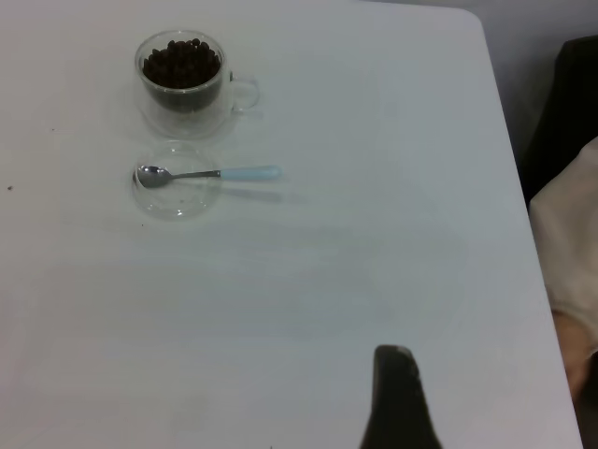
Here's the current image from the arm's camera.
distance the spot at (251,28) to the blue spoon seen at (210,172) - 21.2 centimetres.
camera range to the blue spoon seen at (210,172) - 55.9 centimetres.
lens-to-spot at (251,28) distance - 66.8 centimetres.
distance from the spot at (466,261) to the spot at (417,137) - 14.9 centimetres.
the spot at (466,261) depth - 53.5 centimetres.
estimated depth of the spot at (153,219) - 52.7 centimetres.
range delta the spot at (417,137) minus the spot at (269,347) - 13.1 centimetres.
